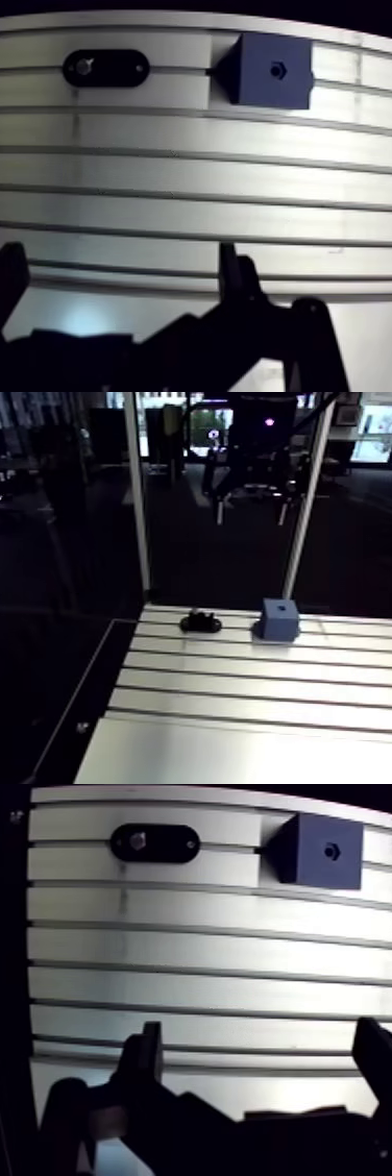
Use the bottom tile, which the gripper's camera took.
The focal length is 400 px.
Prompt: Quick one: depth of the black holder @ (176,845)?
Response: About 439mm

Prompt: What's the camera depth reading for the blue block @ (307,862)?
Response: About 386mm

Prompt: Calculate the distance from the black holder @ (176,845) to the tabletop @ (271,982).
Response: About 200mm

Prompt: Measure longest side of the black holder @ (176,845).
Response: About 105mm

